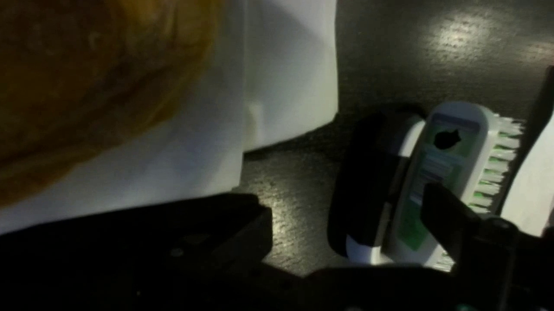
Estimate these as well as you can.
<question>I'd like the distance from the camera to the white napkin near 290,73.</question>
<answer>Around 12.4cm.</answer>
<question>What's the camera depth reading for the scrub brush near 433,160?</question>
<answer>Around 15.8cm.</answer>
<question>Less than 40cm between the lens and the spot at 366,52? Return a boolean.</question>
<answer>True</answer>
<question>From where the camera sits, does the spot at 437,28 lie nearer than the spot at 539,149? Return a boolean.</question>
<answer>True</answer>
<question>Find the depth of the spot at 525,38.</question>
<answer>Around 21.2cm.</answer>
